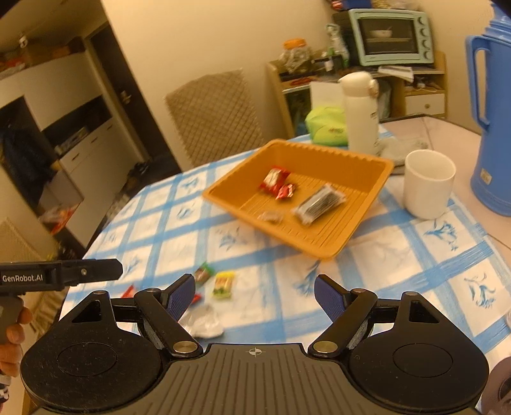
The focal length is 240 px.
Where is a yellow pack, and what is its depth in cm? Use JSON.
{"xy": [224, 284], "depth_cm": 33.3}
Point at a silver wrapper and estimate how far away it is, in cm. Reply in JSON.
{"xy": [204, 322], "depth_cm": 29.6}
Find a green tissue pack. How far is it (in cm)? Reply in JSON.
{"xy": [326, 126], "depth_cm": 50.2}
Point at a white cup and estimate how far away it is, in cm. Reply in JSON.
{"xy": [426, 184], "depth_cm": 25.9}
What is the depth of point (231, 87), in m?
1.041
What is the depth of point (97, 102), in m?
2.322
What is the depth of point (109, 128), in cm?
242.6
